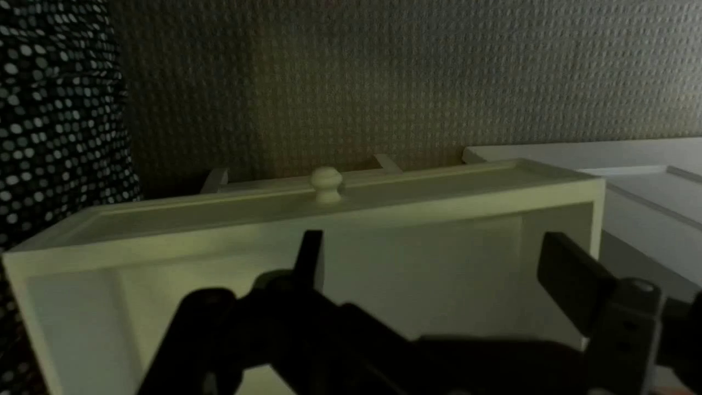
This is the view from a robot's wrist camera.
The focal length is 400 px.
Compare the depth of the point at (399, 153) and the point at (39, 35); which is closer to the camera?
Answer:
the point at (39, 35)
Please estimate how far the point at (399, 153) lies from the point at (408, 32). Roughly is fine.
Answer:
23 cm
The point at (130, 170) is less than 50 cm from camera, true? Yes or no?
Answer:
yes
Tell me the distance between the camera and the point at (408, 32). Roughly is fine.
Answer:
75 cm
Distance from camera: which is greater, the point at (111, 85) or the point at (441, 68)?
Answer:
the point at (441, 68)
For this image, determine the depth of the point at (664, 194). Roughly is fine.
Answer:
63 cm
